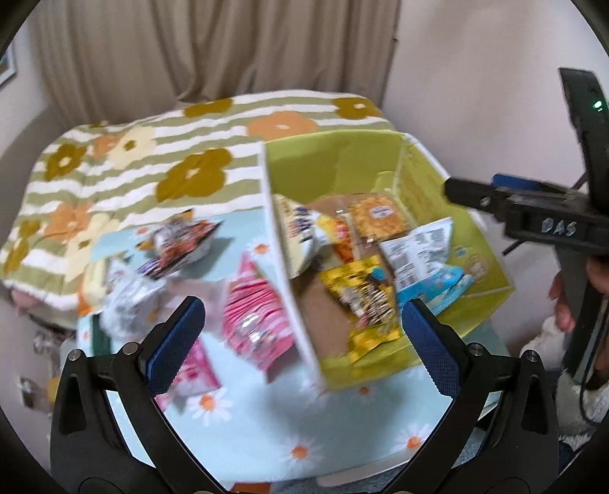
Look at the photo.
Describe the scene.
A gripper with blue pads is held over a table with a light blue, daisy-patterned cover. A yellow-green box holds several snack packets, and more packages lie to its left. Behind them are a striped, flowered quilt and a beige curtain.
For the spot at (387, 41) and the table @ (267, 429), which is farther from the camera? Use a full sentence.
Of the spot at (387, 41) and the table @ (267, 429), the camera is farther from the spot at (387, 41).
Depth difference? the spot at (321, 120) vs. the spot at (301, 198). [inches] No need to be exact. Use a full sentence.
Compared with the spot at (301, 198), the spot at (321, 120) is farther from the lens by 22 in.
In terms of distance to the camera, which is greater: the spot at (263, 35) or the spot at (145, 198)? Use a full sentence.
Of the spot at (263, 35) and the spot at (145, 198), the one sitting further away is the spot at (263, 35).
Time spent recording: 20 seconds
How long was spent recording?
The recording took 20 seconds.
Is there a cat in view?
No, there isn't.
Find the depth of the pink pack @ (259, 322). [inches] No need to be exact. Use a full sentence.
The estimated depth of the pink pack @ (259, 322) from the camera is 8 in.
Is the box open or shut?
The box is open.
